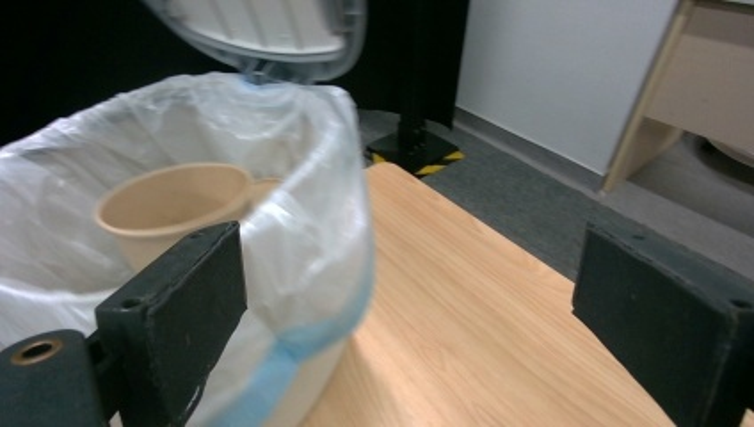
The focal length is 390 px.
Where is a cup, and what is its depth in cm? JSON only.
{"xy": [189, 196], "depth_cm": 22.5}
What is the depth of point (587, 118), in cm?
137.2
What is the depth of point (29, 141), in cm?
24.1
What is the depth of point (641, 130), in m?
1.314
